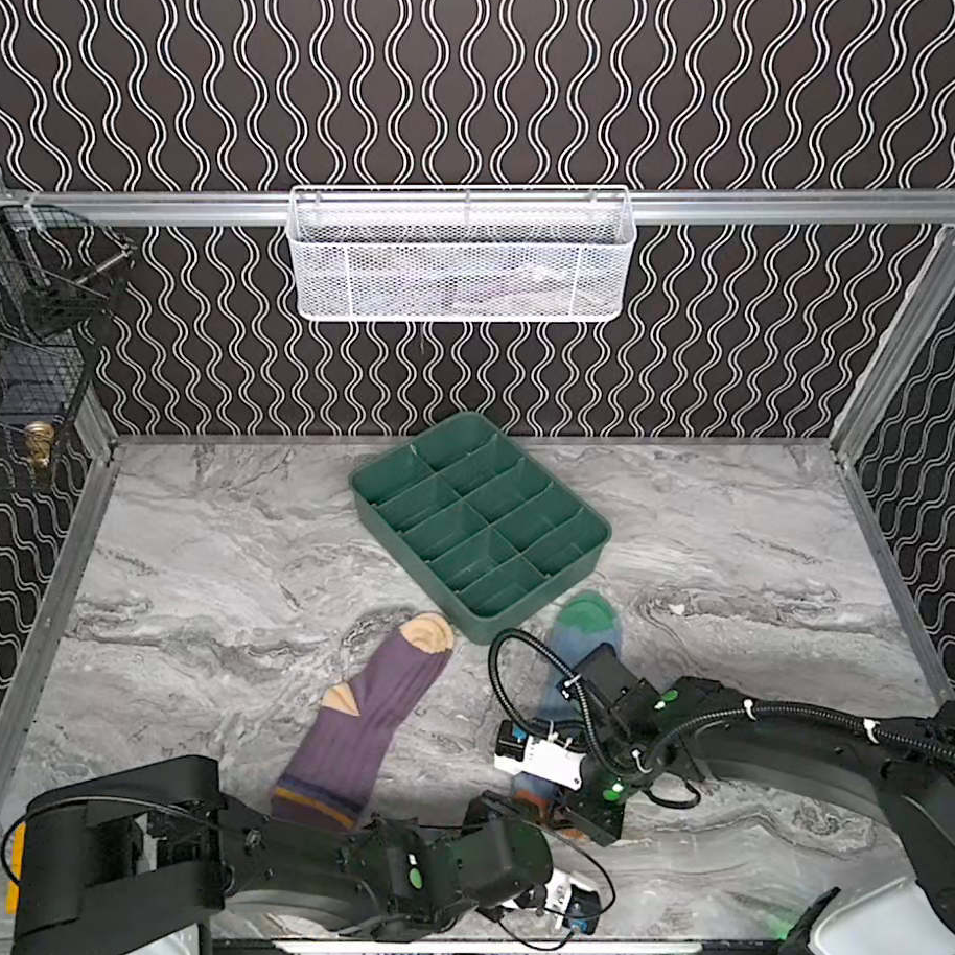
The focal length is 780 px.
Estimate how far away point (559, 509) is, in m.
1.064
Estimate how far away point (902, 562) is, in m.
1.134
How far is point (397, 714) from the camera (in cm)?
94.1
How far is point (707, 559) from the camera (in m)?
1.086
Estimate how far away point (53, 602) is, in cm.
109.8
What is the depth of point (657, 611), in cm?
103.9
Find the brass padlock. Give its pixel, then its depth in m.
(40, 436), 0.832 m
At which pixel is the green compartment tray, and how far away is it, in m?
(472, 515), 1.054 m
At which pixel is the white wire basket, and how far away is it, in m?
(567, 260), 0.874 m
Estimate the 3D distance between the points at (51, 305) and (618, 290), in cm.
68.3
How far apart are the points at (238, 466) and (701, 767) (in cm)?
82.4
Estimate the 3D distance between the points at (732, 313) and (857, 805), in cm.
76.7
